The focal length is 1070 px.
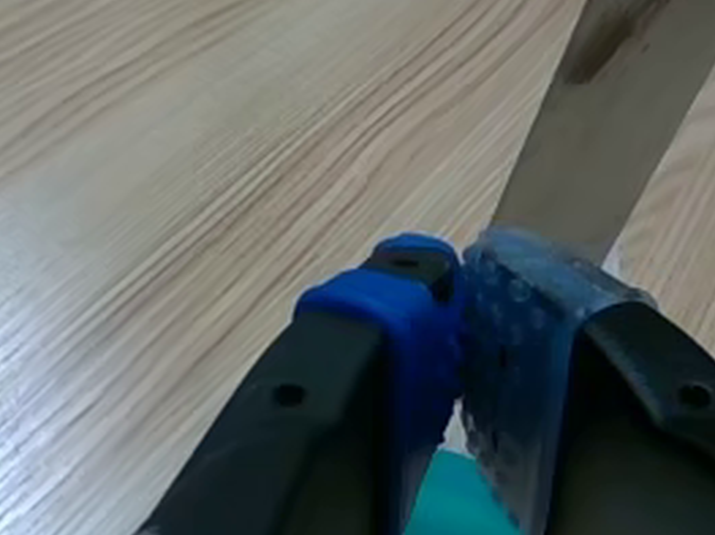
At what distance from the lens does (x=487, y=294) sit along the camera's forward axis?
0.377ft

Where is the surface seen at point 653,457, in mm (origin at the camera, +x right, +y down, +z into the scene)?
(24, 15, 87)

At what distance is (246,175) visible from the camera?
1.188ft

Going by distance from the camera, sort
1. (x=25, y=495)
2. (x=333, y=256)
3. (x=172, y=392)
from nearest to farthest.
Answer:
(x=25, y=495) < (x=172, y=392) < (x=333, y=256)

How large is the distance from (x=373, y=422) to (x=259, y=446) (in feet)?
0.063

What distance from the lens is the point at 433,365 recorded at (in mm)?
113

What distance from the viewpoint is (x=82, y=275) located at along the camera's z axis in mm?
317

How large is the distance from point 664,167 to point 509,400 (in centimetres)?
33.2

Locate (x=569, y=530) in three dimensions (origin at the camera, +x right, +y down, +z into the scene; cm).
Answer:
(2.0, 2.5, 10.3)

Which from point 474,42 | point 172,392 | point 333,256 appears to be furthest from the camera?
point 474,42

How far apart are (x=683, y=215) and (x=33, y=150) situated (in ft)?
0.774

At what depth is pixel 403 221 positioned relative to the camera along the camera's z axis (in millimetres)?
367

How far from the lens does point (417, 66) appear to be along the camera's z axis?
429mm

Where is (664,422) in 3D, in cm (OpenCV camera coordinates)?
(2.4, 1.2, 8.5)

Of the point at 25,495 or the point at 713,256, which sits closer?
the point at 25,495

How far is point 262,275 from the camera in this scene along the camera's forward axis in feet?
1.099

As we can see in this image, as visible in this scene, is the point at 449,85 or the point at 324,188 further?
the point at 449,85

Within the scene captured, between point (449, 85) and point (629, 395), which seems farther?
point (449, 85)

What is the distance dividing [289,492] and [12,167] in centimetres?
28.5

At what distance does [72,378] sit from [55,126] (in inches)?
3.98

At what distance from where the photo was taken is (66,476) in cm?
27.4

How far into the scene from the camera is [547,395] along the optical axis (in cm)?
10.3
